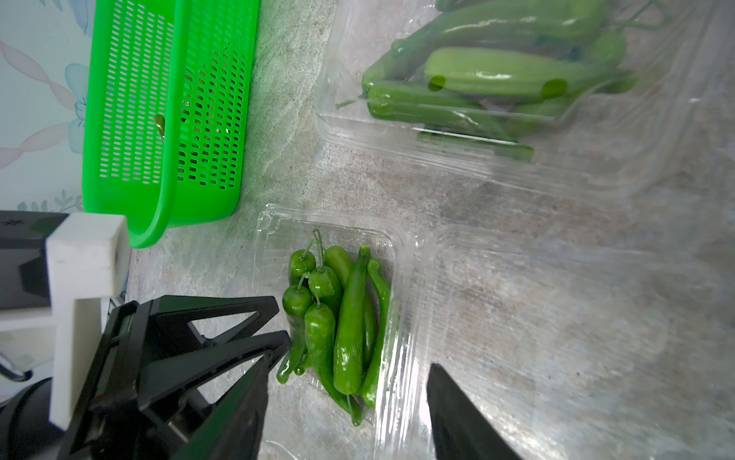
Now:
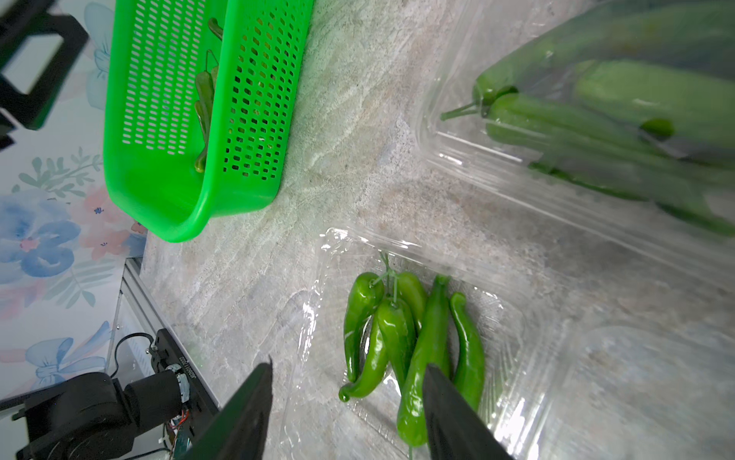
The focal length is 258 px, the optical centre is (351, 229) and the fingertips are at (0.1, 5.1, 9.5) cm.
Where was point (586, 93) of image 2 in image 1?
[426, 73]
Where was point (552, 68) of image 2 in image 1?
[410, 60]
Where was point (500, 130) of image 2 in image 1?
[375, 109]
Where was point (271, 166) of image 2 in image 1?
[229, 177]
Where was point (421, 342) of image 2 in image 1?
[344, 302]
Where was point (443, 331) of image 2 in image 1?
[360, 290]
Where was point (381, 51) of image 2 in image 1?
[308, 70]
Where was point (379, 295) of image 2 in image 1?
[309, 266]
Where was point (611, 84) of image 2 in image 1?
[440, 63]
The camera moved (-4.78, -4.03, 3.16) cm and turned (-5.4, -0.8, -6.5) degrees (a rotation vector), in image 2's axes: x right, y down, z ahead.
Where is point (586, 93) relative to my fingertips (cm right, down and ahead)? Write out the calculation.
In image 1: (426, 73)
Lens distortion: small
Corrected for the turn = (426, 73) rotated by (5.4, 0.8, 6.5) degrees = (455, 48)
Disparity in x = 455 − 586 = -131 px
Pixels from centre = 455 − 351 = 104 px
Depth = (focal length × move right − pixels from centre × move ahead) ÷ disparity = (258 × (-4.78) − 104 × 3.16) ÷ (-131) = (-1233.24 − 328.64) ÷ (-131) = -1561.88 ÷ (-131) = 11.9 cm
Right of the camera ≈ 10.9 cm
Down from the camera ≈ -5.9 cm
From the fingertips = (right, down, depth) − fingertips = (10.9, -5.9, 11.9) − (0.1, 5.1, 9.5) = (10.8, -11.0, 2.4) cm
Is that point where the fingertips would close? no
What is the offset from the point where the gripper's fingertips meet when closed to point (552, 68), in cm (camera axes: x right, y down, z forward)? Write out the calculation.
In image 1: (410, 60)
Lens distortion: small
Corrected for the turn = (410, 60) rotated by (5.4, 0.8, 6.5) degrees = (440, 31)
Disparity in x = 440 − 552 = -112 px
Pixels from centre = 440 − 351 = 89 px
Depth = (focal length × move right − pixels from centre × move ahead) ÷ disparity = (258 × (-4.78) − 89 × 3.16) ÷ (-112) = (-1233.24 − 281.24) ÷ (-112) = -1514.48 ÷ (-112) = 13.5 cm
Right of the camera ≈ 10.6 cm
Down from the camera ≈ -7.9 cm
From the fingertips = (right, down, depth) − fingertips = (10.6, -7.9, 13.5) − (0.1, 5.1, 9.5) = (10.5, -13.0, 4.0) cm
Is that point where the fingertips would close? no
